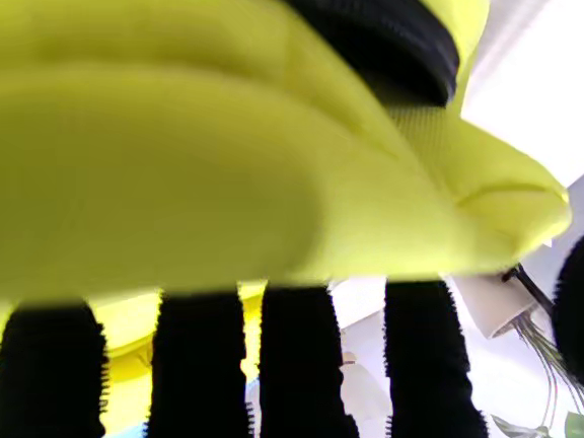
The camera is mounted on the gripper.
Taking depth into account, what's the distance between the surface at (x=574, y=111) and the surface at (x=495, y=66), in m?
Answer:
0.221 m
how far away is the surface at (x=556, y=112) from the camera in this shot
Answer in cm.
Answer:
44.3 cm
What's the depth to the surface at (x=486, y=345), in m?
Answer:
0.950 m
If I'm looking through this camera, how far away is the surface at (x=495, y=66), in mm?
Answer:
301 mm
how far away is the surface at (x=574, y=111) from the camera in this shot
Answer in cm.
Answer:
47.3 cm
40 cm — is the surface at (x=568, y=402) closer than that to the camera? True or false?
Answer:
false
